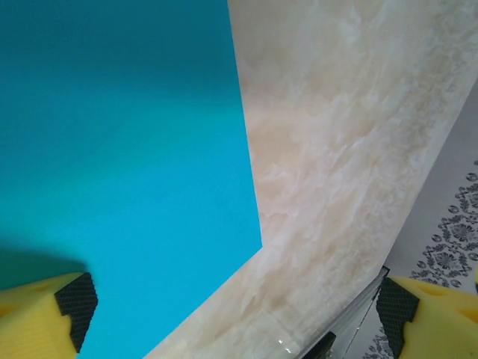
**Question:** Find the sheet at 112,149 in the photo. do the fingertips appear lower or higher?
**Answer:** In the photo, the fingertips appear lower than the sheet at 112,149.

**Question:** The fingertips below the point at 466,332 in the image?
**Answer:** No.

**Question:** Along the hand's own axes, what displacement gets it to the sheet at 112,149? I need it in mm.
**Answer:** It's 35 millimeters left, 44 millimeters up and 8 millimeters forward in the gripper's frame.

